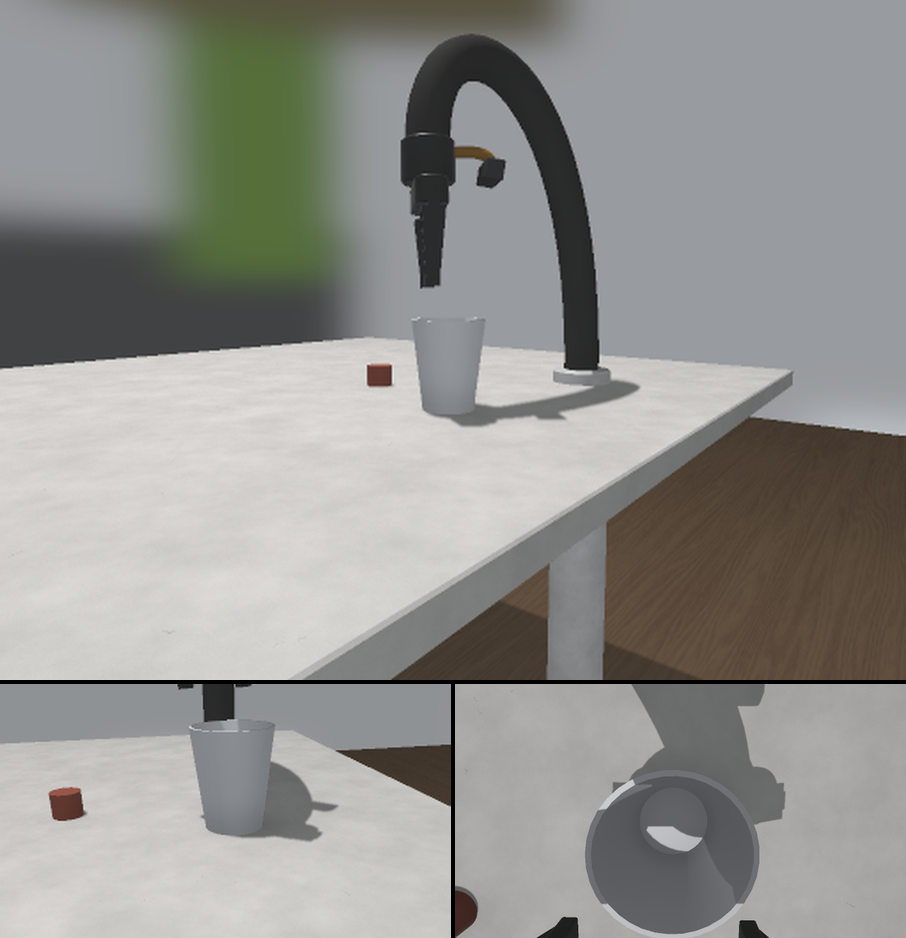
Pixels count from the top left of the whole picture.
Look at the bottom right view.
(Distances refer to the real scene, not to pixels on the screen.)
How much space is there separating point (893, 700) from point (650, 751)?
20.1 centimetres

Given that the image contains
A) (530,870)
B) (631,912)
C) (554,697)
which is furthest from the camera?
(530,870)

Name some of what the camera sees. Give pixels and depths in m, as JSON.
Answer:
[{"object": "cup", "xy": [672, 854], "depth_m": 0.272}]

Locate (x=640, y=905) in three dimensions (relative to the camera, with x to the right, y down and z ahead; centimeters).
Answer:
(-2.3, 5.5, 18.6)

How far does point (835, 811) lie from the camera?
10.75 inches

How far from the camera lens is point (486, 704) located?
0.26m

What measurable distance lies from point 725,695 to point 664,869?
0.14 metres

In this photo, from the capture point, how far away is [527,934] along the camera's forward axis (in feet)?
0.93

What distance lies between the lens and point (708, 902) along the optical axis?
18.9cm

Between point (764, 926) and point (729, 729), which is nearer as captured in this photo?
point (729, 729)

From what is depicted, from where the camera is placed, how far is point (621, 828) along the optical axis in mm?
214

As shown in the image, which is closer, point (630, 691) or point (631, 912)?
point (631, 912)

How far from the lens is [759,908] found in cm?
28.5

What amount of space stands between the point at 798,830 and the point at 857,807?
0.05 metres

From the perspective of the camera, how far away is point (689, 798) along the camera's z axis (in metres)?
0.27

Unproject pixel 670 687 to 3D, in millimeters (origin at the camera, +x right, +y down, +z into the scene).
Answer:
(-8, -98, 256)

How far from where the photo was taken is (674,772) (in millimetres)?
157

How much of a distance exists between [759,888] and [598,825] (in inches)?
6.83
